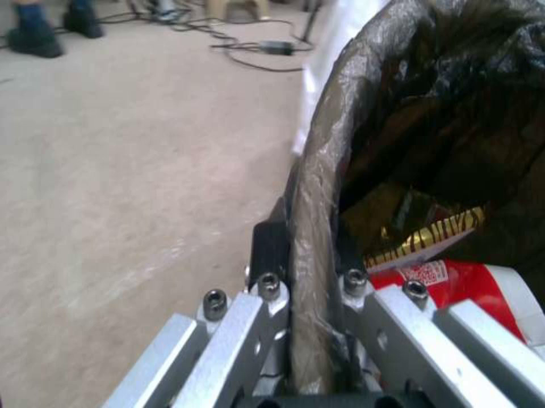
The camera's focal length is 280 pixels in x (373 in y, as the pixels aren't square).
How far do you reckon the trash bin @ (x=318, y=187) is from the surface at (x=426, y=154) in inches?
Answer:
Around 4.4 inches, point to point.
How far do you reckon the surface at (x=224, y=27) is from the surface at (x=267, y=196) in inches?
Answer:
Around 37.6 inches, point to point.
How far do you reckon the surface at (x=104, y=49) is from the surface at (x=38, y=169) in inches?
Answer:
Around 23.3 inches, point to point.
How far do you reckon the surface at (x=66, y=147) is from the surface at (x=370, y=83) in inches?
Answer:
Around 29.9 inches, point to point.
